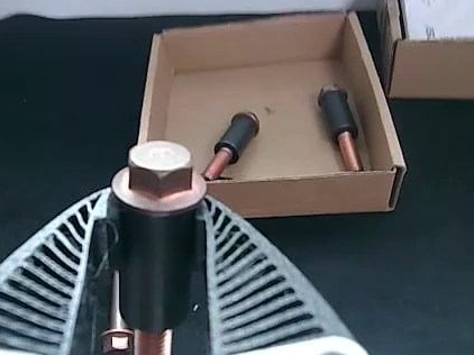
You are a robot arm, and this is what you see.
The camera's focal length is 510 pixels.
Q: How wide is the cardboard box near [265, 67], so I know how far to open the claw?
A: 15.3 cm
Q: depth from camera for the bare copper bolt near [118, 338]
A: 26.7 cm
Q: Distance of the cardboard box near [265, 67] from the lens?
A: 41.4 cm
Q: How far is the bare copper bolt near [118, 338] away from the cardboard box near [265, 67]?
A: 24.0 cm
